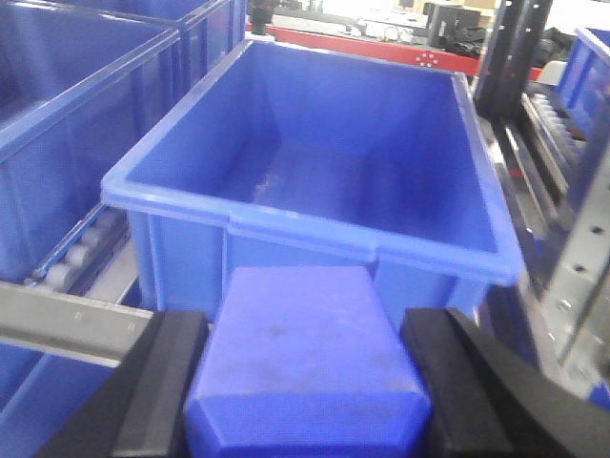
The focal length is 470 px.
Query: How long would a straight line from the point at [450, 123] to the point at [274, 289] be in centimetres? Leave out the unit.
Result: 60.2
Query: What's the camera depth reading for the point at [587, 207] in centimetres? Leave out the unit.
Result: 47.0
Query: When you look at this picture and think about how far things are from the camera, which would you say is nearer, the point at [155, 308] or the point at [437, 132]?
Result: point at [155, 308]
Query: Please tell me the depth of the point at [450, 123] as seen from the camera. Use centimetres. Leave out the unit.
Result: 65.5
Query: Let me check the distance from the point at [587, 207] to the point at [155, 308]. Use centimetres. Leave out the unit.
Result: 43.9
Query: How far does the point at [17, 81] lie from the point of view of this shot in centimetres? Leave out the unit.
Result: 83.4
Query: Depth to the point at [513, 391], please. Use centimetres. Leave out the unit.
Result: 7.8
